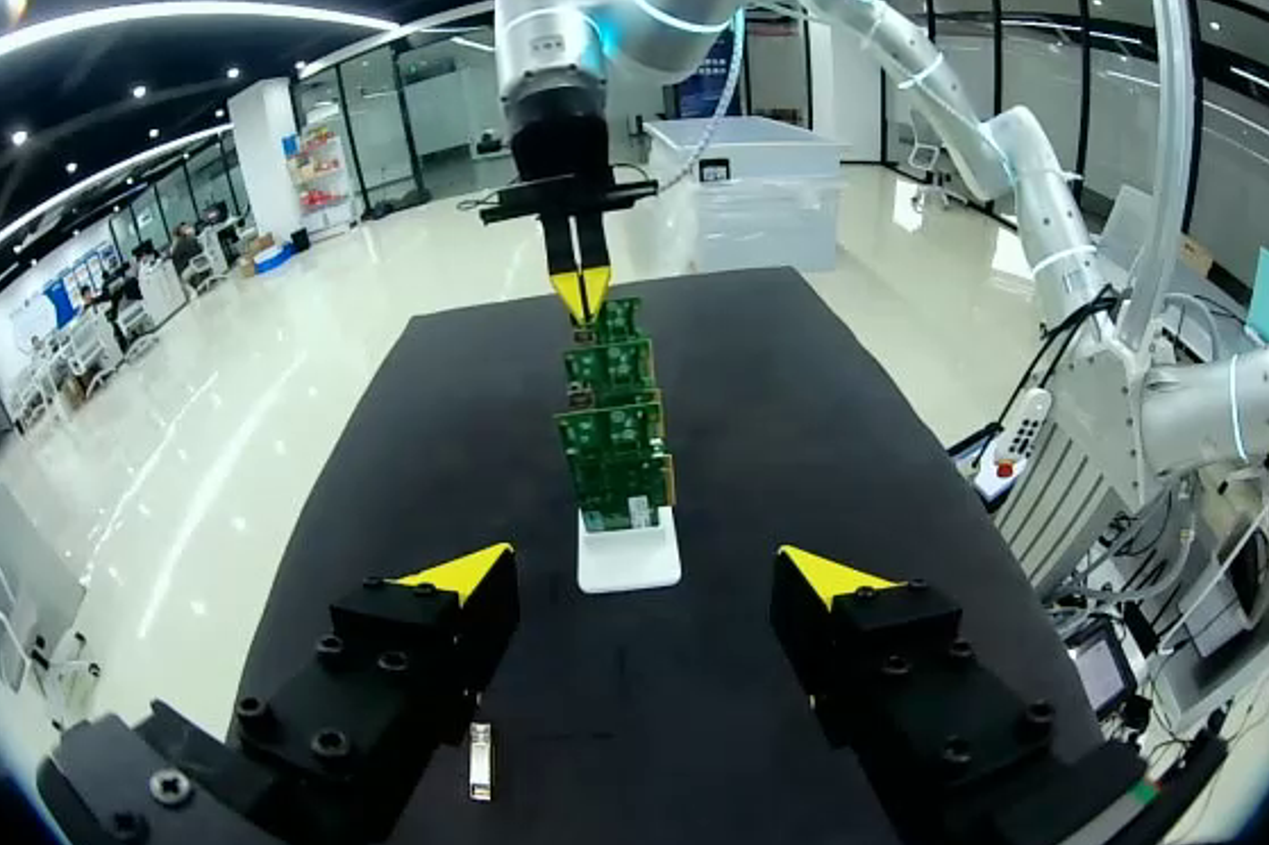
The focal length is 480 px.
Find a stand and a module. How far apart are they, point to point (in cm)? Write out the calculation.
Stand: at (629, 553), depth ≈ 36.2 cm
Module: at (480, 762), depth ≈ 21.8 cm
Difference across the image ≈ 14.3 cm
Depth difference = 36.2 − 21.8 = 14.4 cm
Total distance = √(difference across the image² + depth difference²) = √(14.3² + 14.4²) = 20.3 cm
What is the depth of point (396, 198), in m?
4.910
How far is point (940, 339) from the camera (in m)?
2.050
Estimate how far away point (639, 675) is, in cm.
28.1
